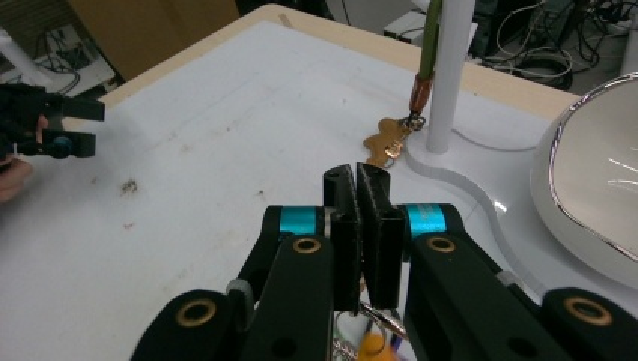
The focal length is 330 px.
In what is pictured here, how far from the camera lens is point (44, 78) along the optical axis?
67.77 inches

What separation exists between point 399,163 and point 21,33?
2.657 meters

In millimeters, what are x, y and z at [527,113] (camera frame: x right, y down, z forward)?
(216, -69, 337)

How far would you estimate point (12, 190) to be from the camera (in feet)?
1.128

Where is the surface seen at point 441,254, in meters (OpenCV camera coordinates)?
(0.025, 0.015, 0.066)

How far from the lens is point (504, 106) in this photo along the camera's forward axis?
34.8 centimetres

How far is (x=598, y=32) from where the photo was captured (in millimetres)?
1432

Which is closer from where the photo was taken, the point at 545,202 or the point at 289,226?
the point at 289,226

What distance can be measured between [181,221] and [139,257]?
48mm

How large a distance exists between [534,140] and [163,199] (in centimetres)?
37.6

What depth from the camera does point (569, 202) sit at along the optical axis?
0.244 m

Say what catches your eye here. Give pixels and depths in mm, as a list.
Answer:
- brown figure-shaped charm [385, 143]: 326 mm

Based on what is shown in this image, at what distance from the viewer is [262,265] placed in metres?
0.075

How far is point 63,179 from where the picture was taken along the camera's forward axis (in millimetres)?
389

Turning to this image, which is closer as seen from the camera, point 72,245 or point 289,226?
point 289,226

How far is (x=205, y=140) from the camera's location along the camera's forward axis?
0.391 m

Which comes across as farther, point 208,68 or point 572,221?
point 208,68

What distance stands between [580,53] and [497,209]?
156.1cm
